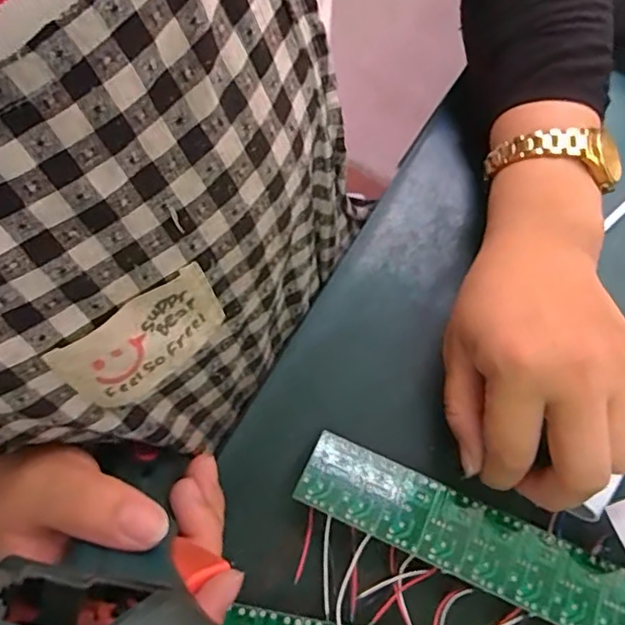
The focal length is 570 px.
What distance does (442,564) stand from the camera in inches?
9.87

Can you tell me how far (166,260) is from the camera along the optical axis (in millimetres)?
198

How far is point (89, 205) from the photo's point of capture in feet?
0.583

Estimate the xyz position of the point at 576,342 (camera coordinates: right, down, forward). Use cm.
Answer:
(10.5, 1.2, 22.3)

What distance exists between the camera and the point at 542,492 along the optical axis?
0.234 m

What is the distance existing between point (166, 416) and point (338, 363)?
9.4 centimetres

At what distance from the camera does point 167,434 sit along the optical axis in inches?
10.09

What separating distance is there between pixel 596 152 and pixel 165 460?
24.9cm

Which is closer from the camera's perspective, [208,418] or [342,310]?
[208,418]

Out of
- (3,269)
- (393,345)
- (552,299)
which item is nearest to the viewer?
(3,269)

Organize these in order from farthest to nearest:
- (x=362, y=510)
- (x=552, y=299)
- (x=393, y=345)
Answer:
(x=393, y=345), (x=362, y=510), (x=552, y=299)

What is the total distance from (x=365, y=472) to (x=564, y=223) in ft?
0.487

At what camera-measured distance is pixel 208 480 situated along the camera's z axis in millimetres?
253

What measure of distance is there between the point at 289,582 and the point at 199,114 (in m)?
0.205

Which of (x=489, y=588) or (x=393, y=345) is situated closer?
(x=489, y=588)

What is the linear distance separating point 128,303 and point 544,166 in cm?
19.7

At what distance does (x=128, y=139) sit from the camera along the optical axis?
17.4 cm

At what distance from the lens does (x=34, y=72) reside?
15.3 centimetres

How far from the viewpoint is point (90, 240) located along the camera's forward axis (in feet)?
0.607

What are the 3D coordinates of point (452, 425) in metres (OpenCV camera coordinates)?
(0.064, 0.052, 0.259)

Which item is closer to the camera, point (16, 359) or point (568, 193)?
point (16, 359)

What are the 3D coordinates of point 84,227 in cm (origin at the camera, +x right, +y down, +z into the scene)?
(-7.0, -2.6, 18.2)

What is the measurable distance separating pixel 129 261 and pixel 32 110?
5.2cm
